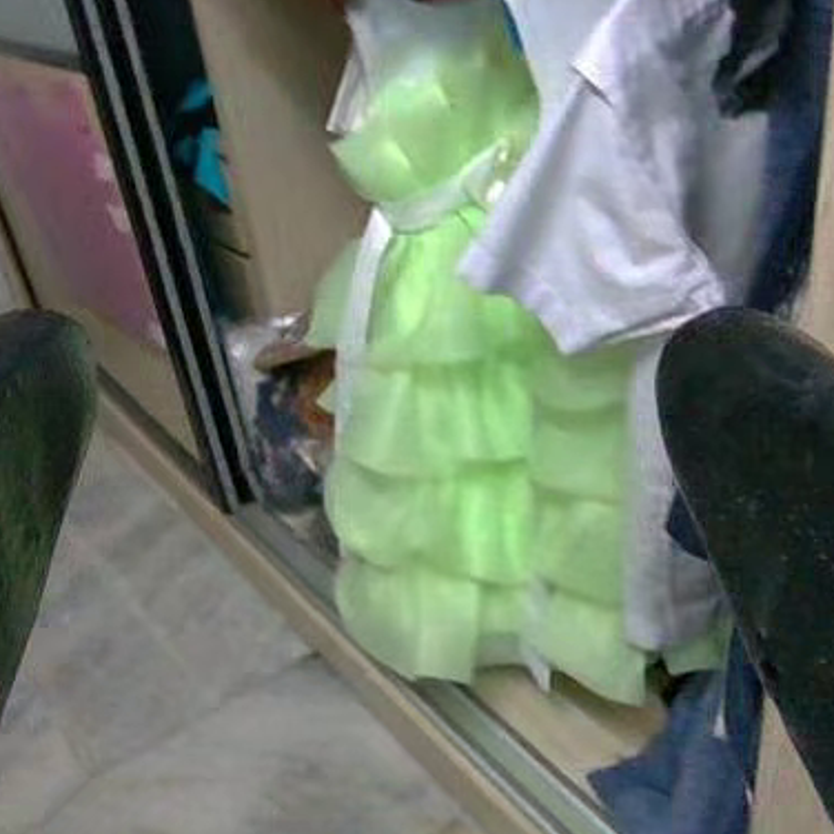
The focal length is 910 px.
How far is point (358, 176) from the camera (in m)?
0.769
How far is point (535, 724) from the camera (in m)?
0.838
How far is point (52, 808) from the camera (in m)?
0.939
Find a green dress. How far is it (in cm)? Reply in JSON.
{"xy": [477, 475], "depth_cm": 78.2}
